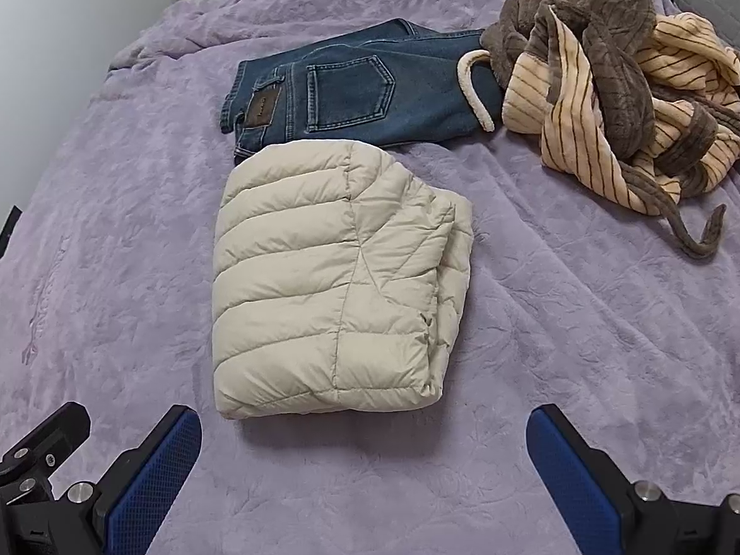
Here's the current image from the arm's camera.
Camera distance of the puffer jacket at 329,279?
a. 0.330 meters
b. 0.660 meters
a. 0.330 meters
More than 0.1 meters wide: is that true of the puffer jacket at 329,279?
a. Yes
b. No
a. Yes
Measure the straight-line distance from the puffer jacket at 329,279 to the jeans at 361,89.
a. 0.203 meters
b. 0.354 meters
c. 0.618 meters
d. 0.116 meters
b. 0.354 meters
From the camera's point of view, is the robe at 619,89 or the jeans at 361,89 farther away?
a. the robe
b. the jeans
b. the jeans
